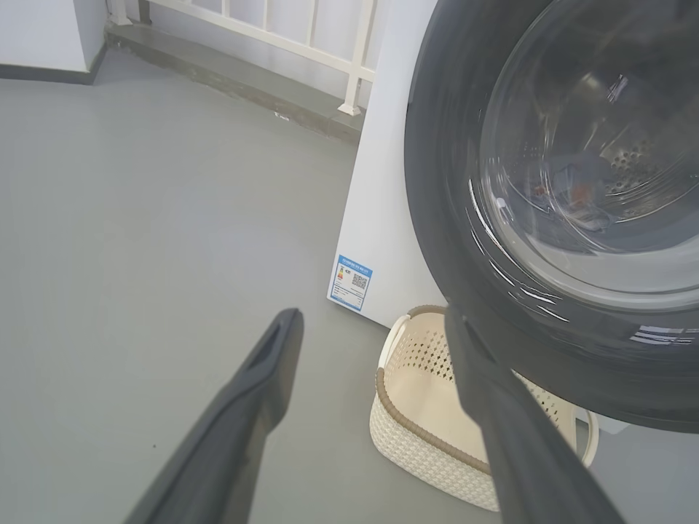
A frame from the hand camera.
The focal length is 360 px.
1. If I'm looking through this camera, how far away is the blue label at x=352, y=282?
Somewhere near 599 millimetres.
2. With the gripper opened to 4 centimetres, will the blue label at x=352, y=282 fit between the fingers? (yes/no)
no
